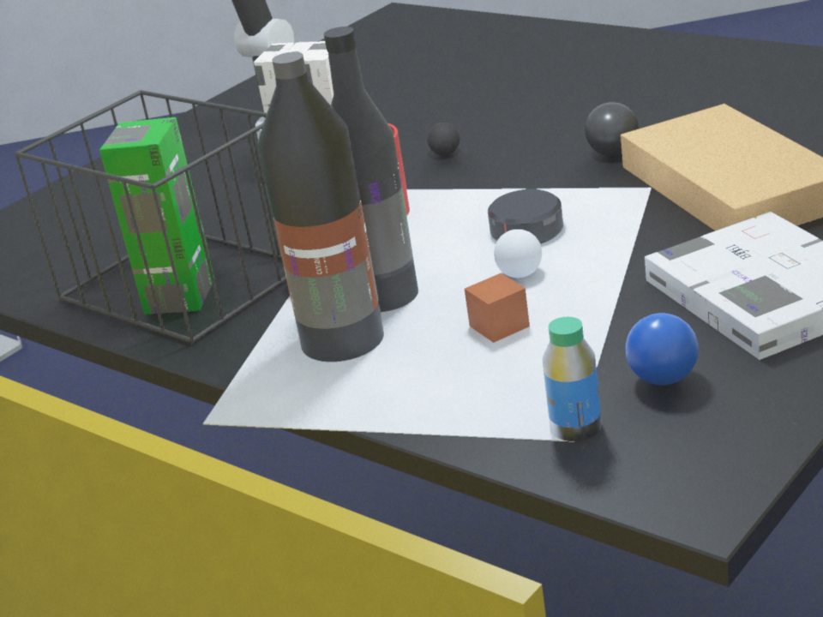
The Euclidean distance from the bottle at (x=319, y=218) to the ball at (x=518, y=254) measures 0.8 feet.
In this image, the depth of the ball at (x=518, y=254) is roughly 4.9 feet.
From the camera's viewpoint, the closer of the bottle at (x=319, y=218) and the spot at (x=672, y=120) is the bottle at (x=319, y=218).
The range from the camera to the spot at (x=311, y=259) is 4.5 feet.
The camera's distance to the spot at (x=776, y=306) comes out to 4.5 feet.
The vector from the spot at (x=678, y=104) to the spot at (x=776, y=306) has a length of 2.0 feet.
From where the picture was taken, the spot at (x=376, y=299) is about 4.8 feet away.
